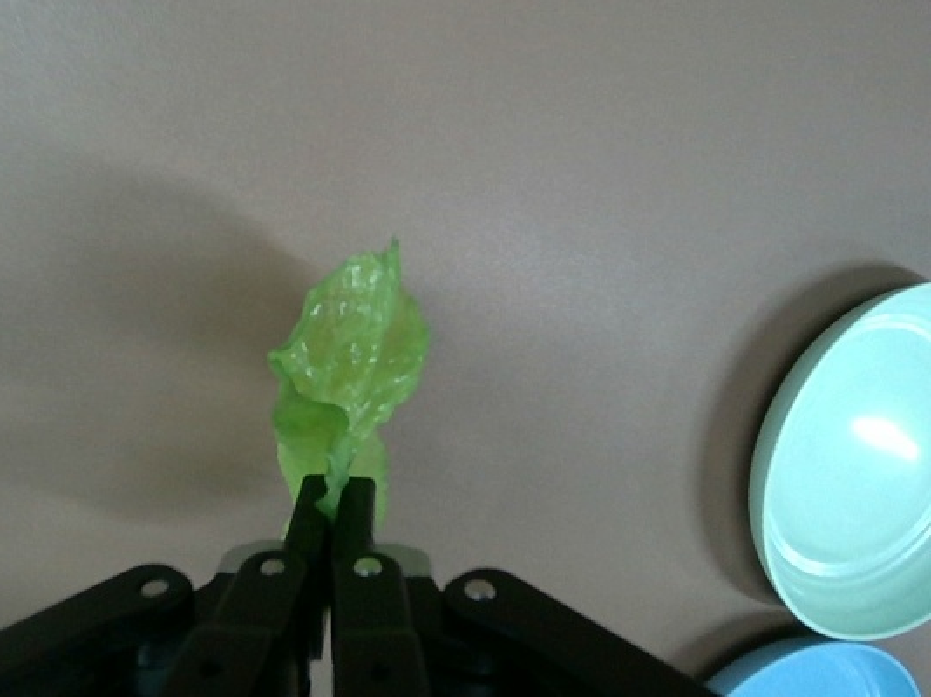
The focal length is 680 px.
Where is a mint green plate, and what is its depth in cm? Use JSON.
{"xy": [846, 497], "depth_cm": 36.4}
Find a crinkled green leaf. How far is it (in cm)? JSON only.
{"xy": [354, 356], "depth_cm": 16.4}
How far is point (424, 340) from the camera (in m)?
0.170
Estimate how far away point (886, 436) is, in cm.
36.3
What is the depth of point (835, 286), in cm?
34.7
